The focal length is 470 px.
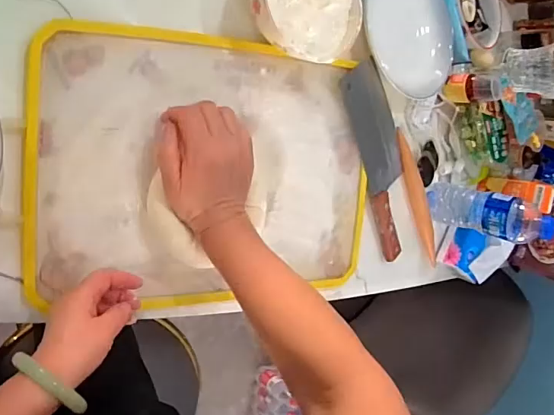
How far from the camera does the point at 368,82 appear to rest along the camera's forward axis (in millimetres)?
607

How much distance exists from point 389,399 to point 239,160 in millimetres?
262

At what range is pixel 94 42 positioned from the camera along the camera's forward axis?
40.2 cm

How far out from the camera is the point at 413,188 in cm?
71.1

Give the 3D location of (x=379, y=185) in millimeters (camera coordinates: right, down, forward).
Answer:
(148, -29, 656)

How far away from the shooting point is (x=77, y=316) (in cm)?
35.2

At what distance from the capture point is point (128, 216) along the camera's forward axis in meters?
0.456

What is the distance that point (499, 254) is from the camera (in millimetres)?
785

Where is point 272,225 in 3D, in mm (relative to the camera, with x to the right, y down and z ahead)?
(-5, 21, 565)

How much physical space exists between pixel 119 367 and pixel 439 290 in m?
0.798

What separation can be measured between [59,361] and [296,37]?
0.384m

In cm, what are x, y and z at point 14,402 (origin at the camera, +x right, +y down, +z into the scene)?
(-18.5, 15.3, 28.9)

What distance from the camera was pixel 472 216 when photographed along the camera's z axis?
684 millimetres

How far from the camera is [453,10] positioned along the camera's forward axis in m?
0.676

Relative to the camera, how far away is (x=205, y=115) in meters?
0.433
